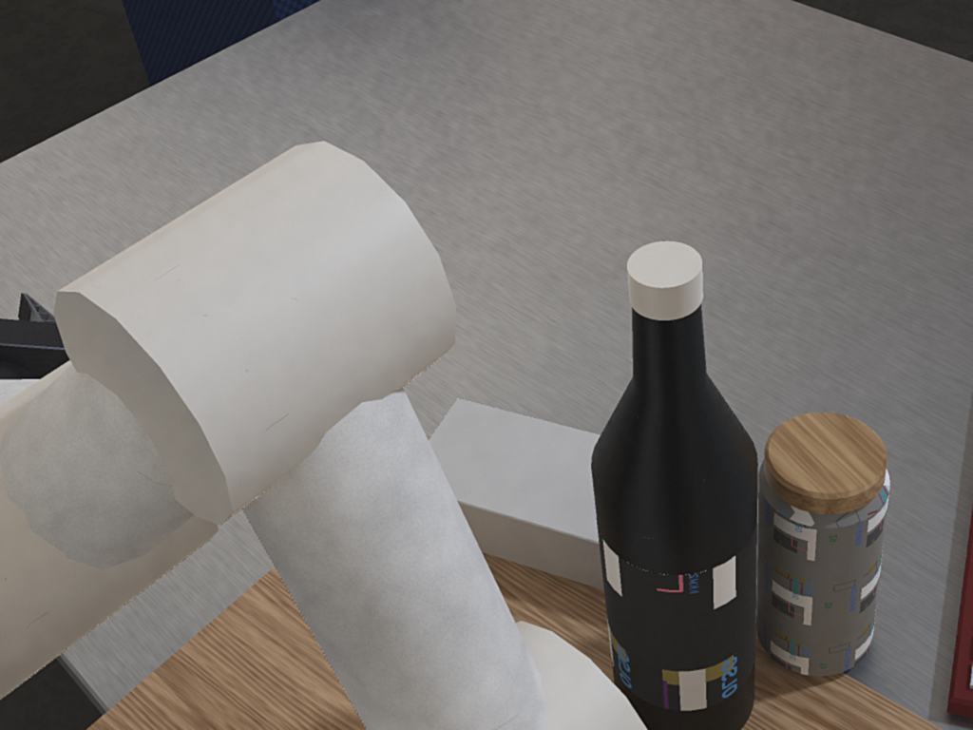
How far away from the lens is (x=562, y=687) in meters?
0.567

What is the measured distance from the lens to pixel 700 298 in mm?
543

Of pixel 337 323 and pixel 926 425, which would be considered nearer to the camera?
pixel 337 323

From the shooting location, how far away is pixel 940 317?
36.84 inches

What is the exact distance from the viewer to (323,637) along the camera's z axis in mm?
519

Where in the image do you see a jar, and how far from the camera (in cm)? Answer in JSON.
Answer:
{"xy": [820, 542], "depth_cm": 65.5}

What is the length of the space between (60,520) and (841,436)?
372mm

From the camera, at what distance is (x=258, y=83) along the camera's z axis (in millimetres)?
1300

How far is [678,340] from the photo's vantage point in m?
0.548

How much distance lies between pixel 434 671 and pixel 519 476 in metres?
0.305

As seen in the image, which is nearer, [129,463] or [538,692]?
[129,463]

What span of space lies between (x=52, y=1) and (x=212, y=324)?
2847 millimetres

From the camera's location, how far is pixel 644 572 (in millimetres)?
618

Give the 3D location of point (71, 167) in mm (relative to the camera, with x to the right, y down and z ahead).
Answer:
(-380, -181, 1229)

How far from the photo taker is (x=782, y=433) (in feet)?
2.195

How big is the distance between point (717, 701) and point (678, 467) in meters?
0.169

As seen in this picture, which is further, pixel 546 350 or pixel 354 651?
pixel 546 350

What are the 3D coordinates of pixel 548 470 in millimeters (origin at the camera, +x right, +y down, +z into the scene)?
(38, 64, 815)
